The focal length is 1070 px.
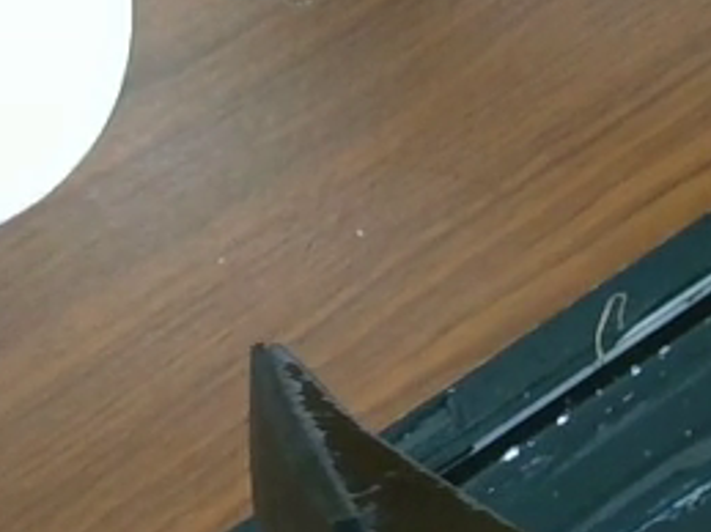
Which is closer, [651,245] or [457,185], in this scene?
[457,185]

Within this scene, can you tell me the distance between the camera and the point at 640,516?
450 mm

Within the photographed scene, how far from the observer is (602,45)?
38.7cm

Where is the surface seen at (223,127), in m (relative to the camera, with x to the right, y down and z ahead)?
(-0.042, -0.044, 0.340)

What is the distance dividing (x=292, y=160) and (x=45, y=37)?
0.161m

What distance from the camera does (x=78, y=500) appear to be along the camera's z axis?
14.04 inches

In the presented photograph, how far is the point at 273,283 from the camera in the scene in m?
0.363

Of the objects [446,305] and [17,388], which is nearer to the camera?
[17,388]

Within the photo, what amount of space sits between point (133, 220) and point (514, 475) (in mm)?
180

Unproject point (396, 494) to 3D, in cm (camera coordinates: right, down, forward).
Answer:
(0.3, 1.9, 9.5)

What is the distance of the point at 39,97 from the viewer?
199mm

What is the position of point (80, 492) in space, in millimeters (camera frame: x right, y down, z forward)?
(-92, 76, 356)

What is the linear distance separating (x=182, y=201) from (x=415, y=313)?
0.316ft

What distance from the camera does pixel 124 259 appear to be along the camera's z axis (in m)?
0.339

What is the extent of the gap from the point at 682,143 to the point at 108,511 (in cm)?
24.4

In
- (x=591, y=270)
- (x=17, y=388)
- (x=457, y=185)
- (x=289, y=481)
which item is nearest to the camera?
(x=289, y=481)

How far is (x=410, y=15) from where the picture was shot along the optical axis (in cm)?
35.5

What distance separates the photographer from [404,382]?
15.54 inches

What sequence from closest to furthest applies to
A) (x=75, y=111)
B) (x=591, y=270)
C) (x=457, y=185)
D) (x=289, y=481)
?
(x=289, y=481)
(x=75, y=111)
(x=457, y=185)
(x=591, y=270)

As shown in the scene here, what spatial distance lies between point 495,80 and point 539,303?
8.5cm

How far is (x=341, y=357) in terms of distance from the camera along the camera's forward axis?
0.381 metres

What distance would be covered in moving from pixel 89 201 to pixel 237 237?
5.1 centimetres
